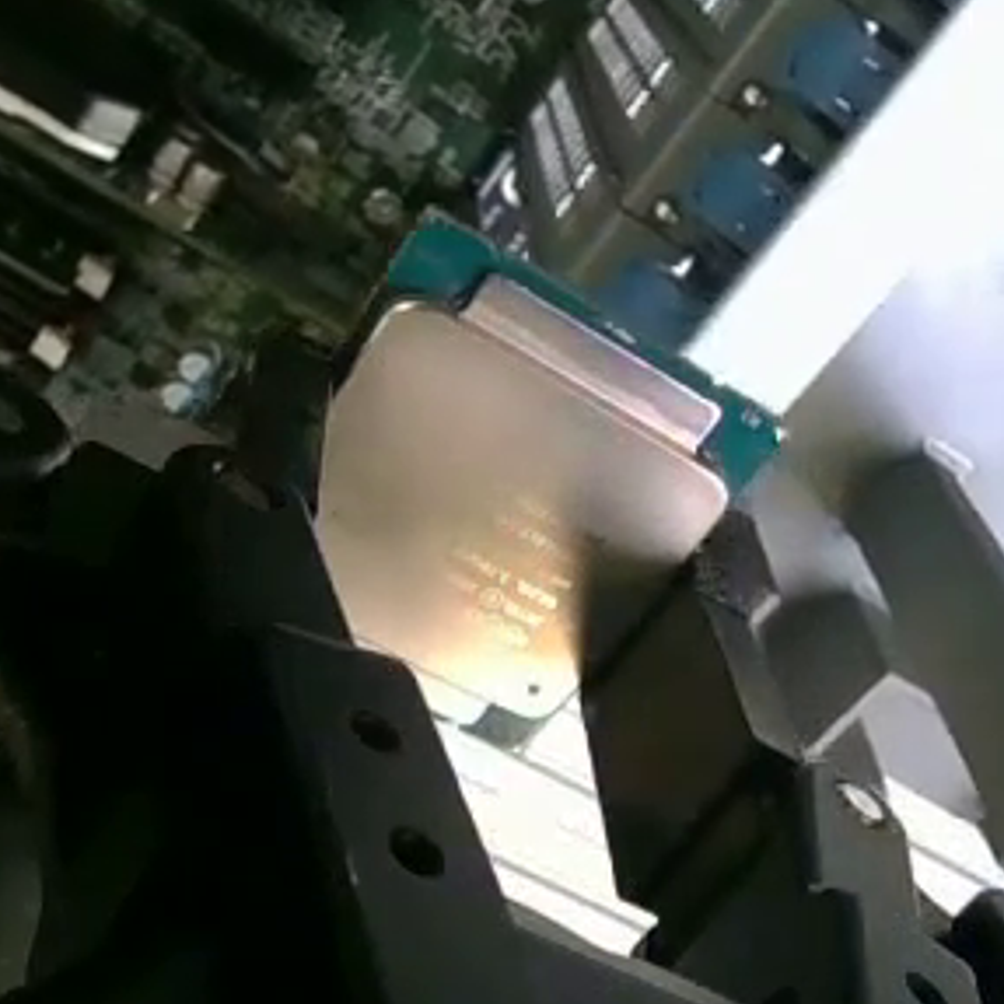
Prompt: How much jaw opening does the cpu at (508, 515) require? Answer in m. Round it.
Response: 0.04 meters

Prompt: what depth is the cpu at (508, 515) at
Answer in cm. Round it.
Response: 15 centimeters

